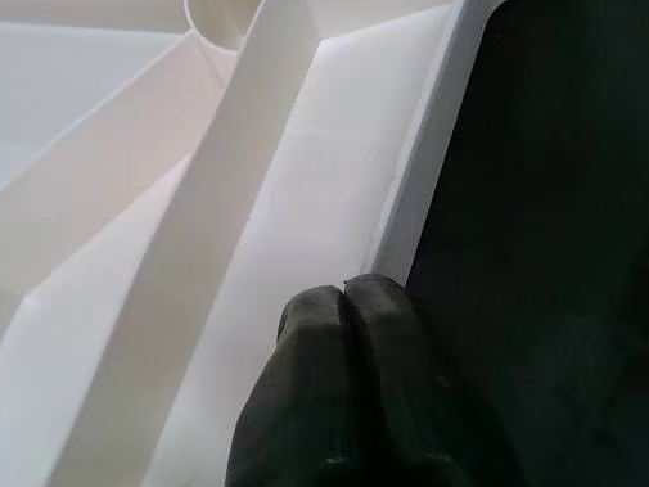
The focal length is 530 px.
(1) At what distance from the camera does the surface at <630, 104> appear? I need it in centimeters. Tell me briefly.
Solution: The surface at <630, 104> sits 14.7 centimeters from the camera.
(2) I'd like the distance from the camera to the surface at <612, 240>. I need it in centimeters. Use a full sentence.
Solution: The estimated depth of the surface at <612, 240> from the camera is 13.0 centimeters.
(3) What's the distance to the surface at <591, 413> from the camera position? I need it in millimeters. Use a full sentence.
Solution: From the lens, the surface at <591, 413> is about 116 millimeters away.
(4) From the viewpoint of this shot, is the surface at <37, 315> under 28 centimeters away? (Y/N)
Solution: Y
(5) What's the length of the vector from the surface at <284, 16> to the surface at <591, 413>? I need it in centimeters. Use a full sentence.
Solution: A straight line from the surface at <284, 16> to the surface at <591, 413> would be 14.0 centimeters long.
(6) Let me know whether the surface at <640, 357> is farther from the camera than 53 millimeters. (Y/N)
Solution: Y
